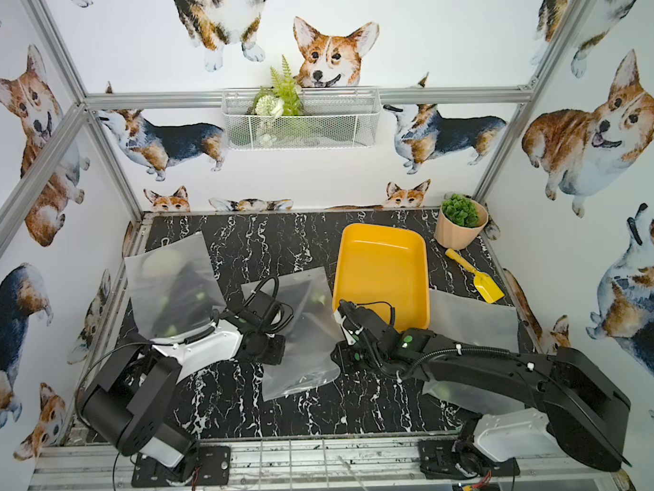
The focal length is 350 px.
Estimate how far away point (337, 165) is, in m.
1.138
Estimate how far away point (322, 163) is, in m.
1.131
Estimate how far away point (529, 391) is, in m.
0.463
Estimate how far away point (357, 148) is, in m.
0.937
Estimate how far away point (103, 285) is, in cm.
105.1
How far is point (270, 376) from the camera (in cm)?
86.4
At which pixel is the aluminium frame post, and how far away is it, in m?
(78, 119), 0.920 m
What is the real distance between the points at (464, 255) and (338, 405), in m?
0.620
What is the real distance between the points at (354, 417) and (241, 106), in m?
0.822
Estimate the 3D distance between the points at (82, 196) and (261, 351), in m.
0.634
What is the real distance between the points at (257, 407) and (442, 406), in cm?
43.6
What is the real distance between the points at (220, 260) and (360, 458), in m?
0.654
